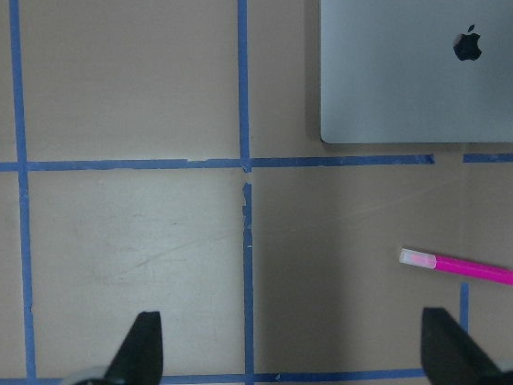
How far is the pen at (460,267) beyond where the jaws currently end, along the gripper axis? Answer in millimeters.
294 mm forward.

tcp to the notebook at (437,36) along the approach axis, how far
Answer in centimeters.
30.8 cm forward.

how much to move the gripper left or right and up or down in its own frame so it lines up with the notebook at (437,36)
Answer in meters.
It's 0.180 m right and 0.164 m up in the gripper's frame.

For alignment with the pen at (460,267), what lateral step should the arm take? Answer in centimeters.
Looks like 21.0 cm right.

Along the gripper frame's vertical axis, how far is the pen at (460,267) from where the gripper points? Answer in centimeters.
For the arm to point straight at the pen at (460,267), its up/down shift in gripper coordinates is 8.5 cm down.

